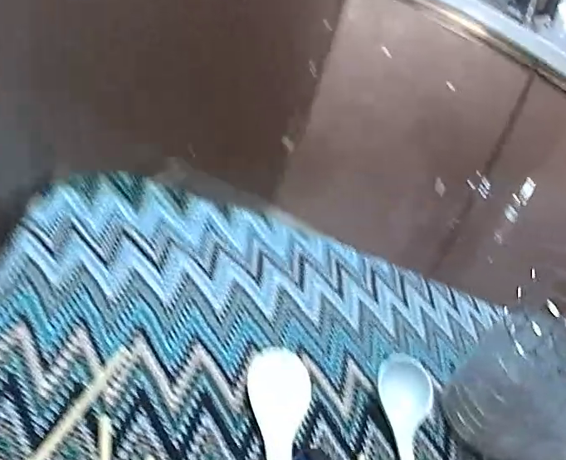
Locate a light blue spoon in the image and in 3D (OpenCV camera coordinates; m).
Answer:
(405, 415), at (0.096, 0.129, 0.350)

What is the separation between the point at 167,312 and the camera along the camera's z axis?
13.97 inches

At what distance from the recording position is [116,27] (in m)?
0.41

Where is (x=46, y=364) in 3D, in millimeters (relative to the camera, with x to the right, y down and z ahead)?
(-139, 79, 270)

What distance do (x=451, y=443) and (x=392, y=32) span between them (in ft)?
3.16

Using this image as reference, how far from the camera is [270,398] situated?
31.4cm

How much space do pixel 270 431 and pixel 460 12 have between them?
1.04 metres

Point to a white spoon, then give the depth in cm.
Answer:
[277,447], 28.4 cm

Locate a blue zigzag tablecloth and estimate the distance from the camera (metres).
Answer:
(218, 291), 0.400 metres

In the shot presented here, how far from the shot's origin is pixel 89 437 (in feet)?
0.81

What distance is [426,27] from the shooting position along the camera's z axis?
106.5 centimetres

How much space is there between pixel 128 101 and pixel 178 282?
0.705 feet

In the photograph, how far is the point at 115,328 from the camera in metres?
0.32

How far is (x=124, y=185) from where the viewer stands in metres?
0.46

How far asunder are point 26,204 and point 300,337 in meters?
0.26

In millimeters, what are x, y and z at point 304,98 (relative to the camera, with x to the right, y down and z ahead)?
(60, -301, 1151)

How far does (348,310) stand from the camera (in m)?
0.45

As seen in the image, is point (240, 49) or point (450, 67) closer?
point (240, 49)

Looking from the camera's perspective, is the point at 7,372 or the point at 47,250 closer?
the point at 7,372
